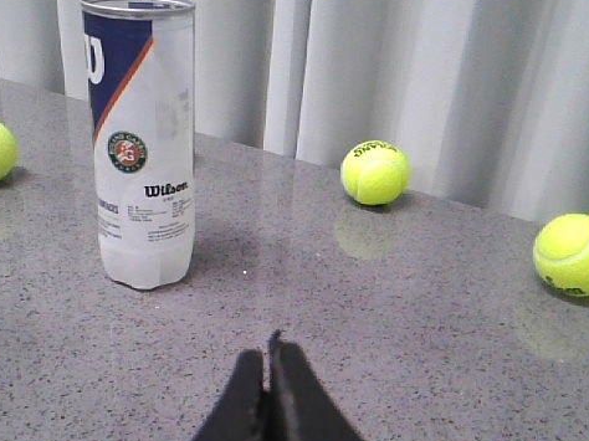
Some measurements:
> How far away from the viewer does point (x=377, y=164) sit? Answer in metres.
0.619
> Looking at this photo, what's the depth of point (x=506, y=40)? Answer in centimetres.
61.9
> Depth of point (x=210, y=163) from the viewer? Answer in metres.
0.703
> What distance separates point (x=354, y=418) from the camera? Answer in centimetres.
37.1
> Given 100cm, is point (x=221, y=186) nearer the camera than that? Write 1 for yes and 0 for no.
1
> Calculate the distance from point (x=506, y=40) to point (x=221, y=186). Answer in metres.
0.319
